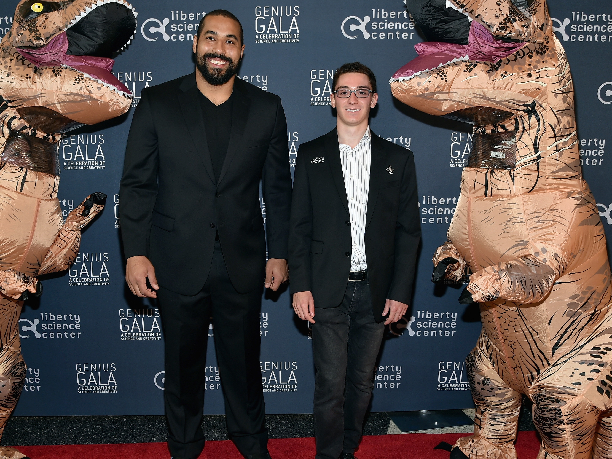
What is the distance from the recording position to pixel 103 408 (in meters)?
2.93

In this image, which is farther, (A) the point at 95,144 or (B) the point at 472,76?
(A) the point at 95,144

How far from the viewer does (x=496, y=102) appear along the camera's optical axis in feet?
6.68

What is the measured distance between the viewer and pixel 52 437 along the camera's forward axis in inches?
105

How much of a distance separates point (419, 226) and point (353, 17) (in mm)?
1272

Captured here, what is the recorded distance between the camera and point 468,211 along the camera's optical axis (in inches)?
85.1

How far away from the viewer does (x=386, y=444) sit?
266 centimetres

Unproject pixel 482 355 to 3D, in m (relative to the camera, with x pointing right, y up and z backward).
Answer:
(0.83, -0.60, -2.41)

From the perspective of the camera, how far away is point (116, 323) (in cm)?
290

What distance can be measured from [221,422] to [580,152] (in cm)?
246

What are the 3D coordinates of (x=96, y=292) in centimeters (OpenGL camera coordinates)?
(-125, -38, -287)

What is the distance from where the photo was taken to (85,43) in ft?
7.25

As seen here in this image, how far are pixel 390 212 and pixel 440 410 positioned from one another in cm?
159

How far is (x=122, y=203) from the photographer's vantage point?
81.8 inches

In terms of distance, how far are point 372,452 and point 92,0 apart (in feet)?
8.24

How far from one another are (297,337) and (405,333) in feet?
2.14

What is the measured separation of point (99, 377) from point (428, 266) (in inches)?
82.5

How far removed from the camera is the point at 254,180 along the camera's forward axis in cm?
220

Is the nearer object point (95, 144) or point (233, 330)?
point (233, 330)

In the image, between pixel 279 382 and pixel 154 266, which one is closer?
pixel 154 266

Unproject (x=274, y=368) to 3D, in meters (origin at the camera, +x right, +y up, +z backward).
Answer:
(-0.19, -0.85, -2.99)
